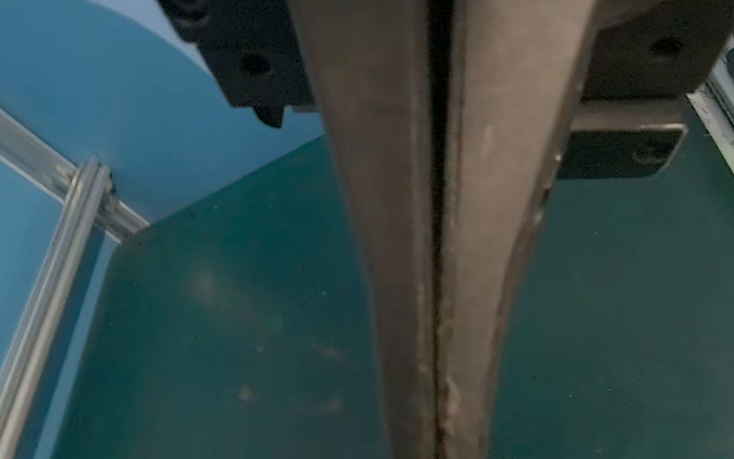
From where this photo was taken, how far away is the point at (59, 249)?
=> Its depth is about 70 cm.
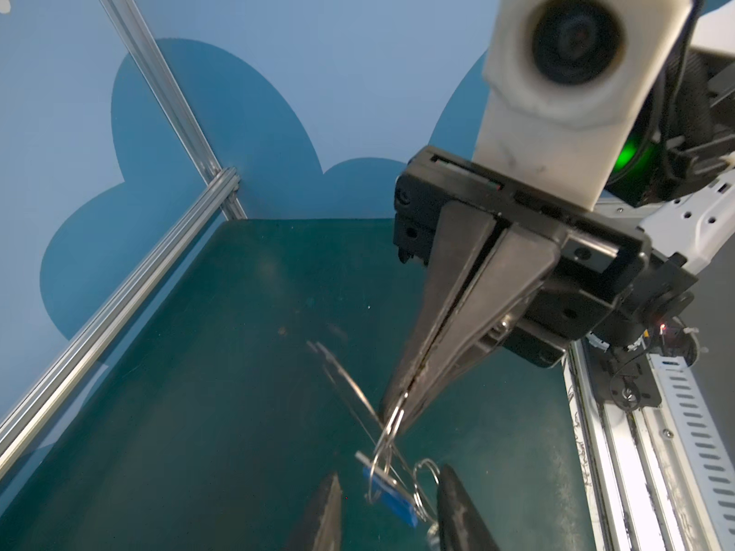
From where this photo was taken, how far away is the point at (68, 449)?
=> Its depth is about 44 cm.
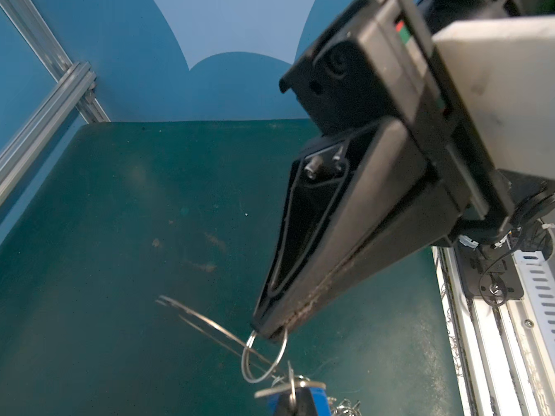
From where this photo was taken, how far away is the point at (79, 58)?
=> Its depth is about 62 cm.
